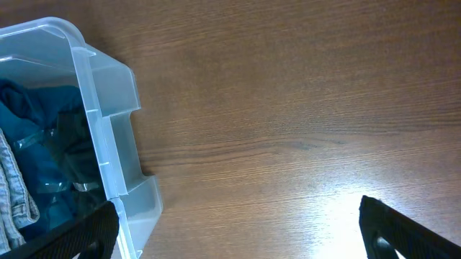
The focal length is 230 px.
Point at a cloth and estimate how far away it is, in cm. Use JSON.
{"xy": [19, 212], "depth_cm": 23.7}
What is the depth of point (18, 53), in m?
0.236
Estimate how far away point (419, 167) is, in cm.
33.1
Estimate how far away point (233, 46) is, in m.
0.330
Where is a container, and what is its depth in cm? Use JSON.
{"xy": [48, 58], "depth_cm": 26.7}
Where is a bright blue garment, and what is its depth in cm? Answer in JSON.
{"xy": [31, 106], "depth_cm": 22.3}
